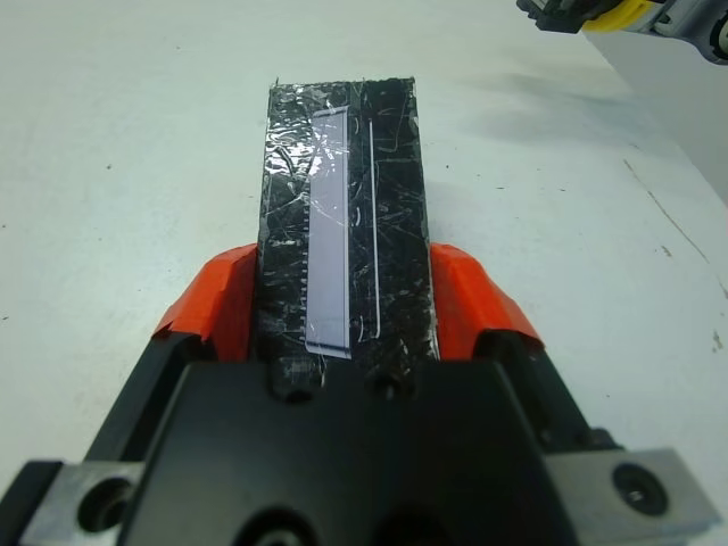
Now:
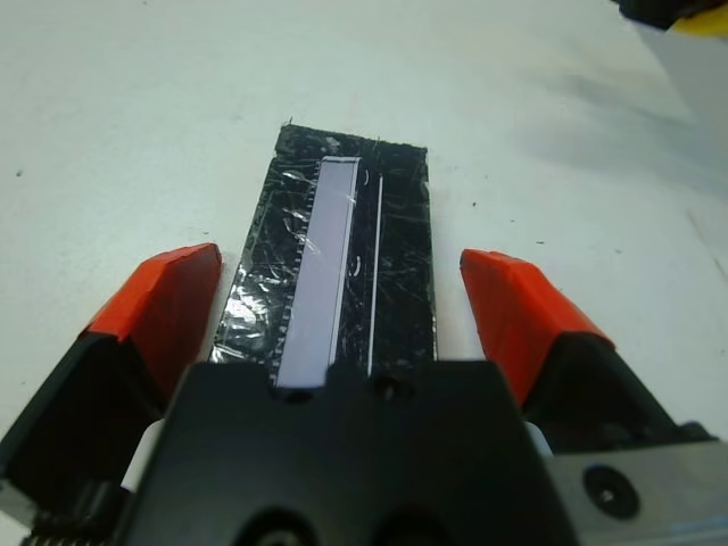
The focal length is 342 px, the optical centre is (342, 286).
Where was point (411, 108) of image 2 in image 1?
hidden
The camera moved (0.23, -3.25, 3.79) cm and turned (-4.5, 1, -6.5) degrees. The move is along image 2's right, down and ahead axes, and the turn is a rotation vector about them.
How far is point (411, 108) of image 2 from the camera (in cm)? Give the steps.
Same point in image 1: hidden, so can't triangulate
Depth by eye ≈ 20.1 cm
